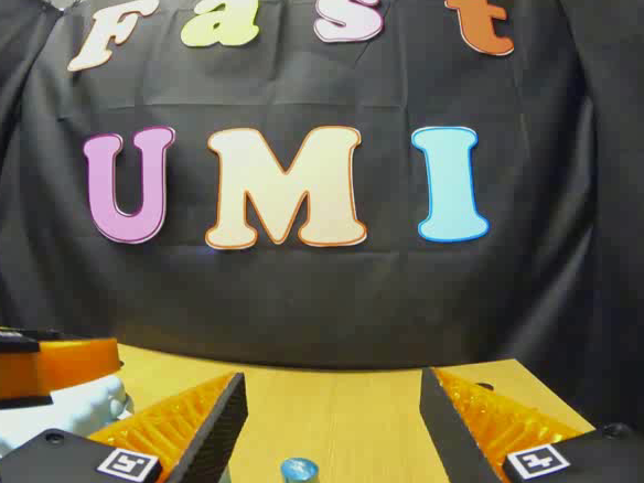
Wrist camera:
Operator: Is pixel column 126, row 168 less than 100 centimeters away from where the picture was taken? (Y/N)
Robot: Y
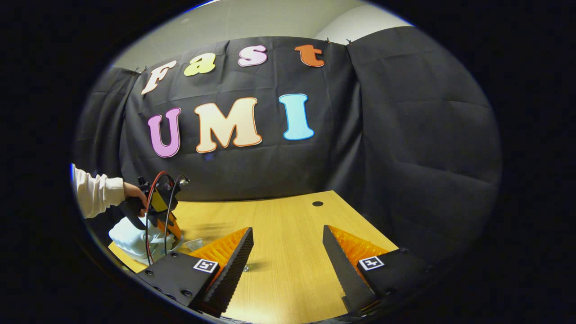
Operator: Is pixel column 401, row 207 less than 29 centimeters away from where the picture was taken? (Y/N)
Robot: N
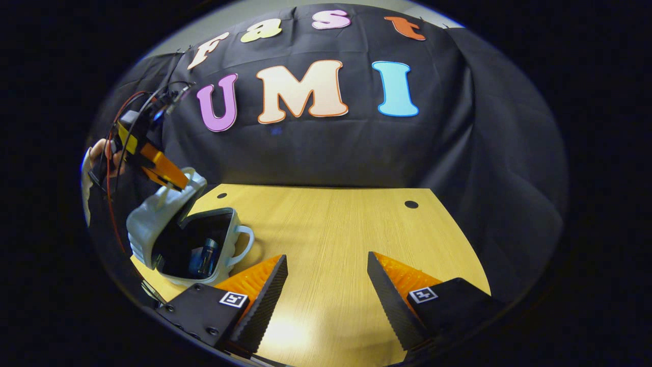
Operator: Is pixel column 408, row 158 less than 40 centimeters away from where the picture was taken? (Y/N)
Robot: N
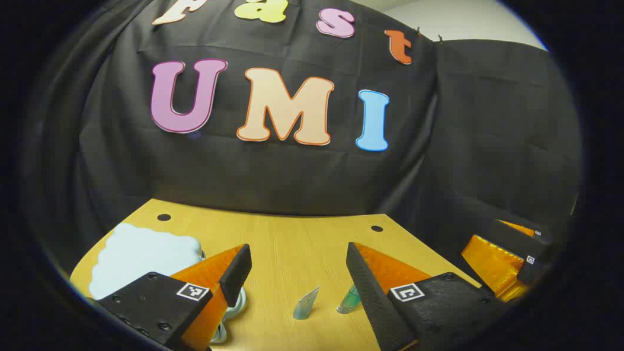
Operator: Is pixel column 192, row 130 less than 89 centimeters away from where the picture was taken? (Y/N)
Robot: Y
